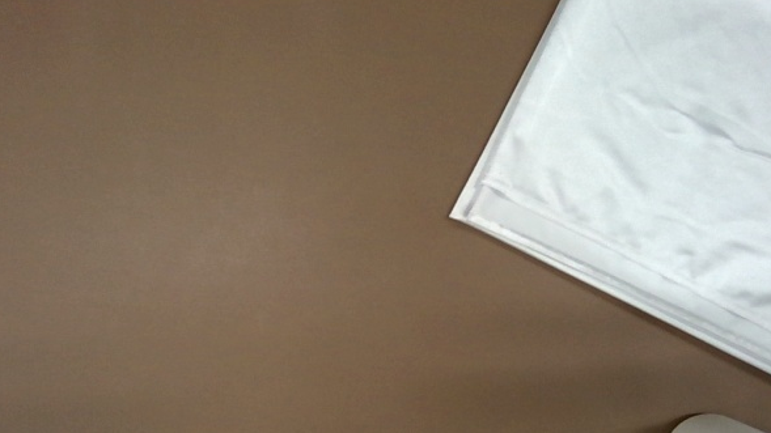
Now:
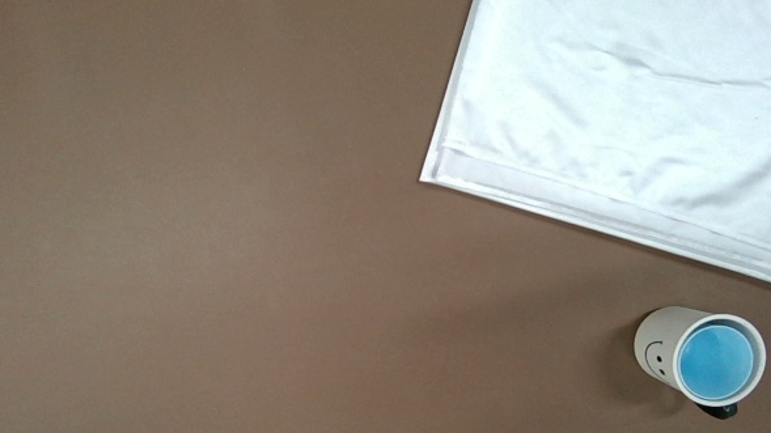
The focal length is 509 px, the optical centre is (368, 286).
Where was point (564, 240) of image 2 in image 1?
[602, 313]
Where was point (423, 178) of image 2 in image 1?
[454, 215]
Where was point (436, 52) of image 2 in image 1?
[493, 82]
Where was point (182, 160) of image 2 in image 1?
[197, 147]
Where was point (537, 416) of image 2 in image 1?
out of view
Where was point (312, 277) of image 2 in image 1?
[310, 300]
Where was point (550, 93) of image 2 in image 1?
[613, 147]
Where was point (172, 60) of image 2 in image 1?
[209, 41]
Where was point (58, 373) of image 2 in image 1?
[16, 350]
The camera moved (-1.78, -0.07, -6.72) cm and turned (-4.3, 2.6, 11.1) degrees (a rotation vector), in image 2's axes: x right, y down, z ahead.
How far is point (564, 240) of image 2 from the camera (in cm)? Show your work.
Same point in image 1: (602, 313)
Lens distortion: small
Without the rotation = (602, 313) rotated by (4.3, -2.6, -11.1) degrees = (572, 232)
Disparity in x = 572 - 564 = 8 px, too small to triangulate
Estimated depth ≈ 57.8 cm
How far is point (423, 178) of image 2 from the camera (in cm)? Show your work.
Same point in image 1: (454, 215)
Lens distortion: small
Without the rotation = (454, 215) rotated by (4.3, -2.6, -11.1) degrees = (413, 163)
Disparity in y = 163 - 178 = -15 px
Pixels from centre = 163 - 286 = -123 px
Depth = (focal length · move down - pixels from centre · move ahead) / disparity = (509 · (-0.07) - (-123) · (-6.72)) / (-15) = (-35.63 - 826.56) / (-15) = -862.19 / (-15) = 57.5 cm
